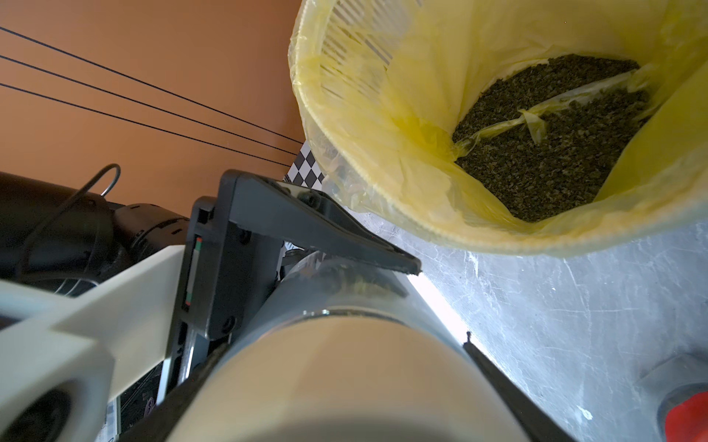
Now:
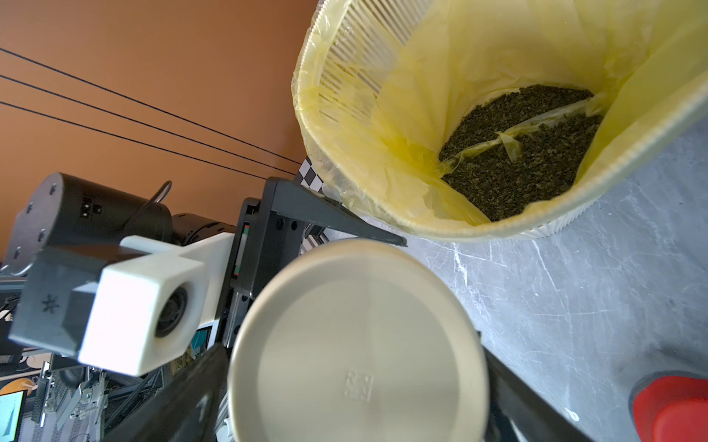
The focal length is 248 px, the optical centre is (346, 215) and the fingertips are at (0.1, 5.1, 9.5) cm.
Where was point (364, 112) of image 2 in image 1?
[372, 87]
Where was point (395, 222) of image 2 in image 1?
[413, 227]
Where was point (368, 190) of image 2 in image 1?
[380, 185]
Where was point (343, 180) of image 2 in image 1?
[349, 171]
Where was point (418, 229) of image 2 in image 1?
[443, 238]
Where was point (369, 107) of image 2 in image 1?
[378, 81]
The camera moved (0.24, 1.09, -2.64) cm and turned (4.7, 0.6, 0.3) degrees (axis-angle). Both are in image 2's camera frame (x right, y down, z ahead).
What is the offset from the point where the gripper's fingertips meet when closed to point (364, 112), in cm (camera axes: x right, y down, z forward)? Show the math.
Match in image 1: (372, 87)
Lens distortion: small
Without the rotation = (372, 87) rotated by (-4.7, -0.6, -0.3) degrees = (368, 112)
Disparity in x = 368 − 364 = 4 px, too small to triangulate
Depth ≈ 28.2 cm
Right of the camera ≈ 2.1 cm
Down from the camera ≈ -10.9 cm
Offset = (right, down, depth) − fingertips = (2.1, -10.9, 28.2) − (0.1, 5.1, 9.5) = (2.0, -16.0, 18.7) cm
Between the fingers? no
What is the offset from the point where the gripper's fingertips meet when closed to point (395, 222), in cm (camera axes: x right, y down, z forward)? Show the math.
Match in image 1: (413, 227)
Lens distortion: small
Without the rotation = (413, 227) rotated by (-4.7, -0.6, -0.3) degrees = (411, 247)
Disparity in y = 247 − 222 = 25 px
Pixels from centre = 247 − 215 = 32 px
Depth = (focal length × move down − pixels from centre × move ahead) / disparity = (248 × 1.09 − 32 × (-2.64)) / 25 = (270.32 − (-84.48)) / 25 = 354.8 / 25 = 14.2 cm
Right of the camera = (x − centre x) × depth / focal length = (395 − 346) × 14.2 / 248 = 2.8 cm
Down from the camera = (y − centre y) × depth / focal length = (222 − 215) × 14.2 / 248 = 0.4 cm
Offset = (right, down, depth) − fingertips = (2.8, 0.4, 14.2) − (0.1, 5.1, 9.5) = (2.7, -4.7, 4.7) cm
Between the fingers? no
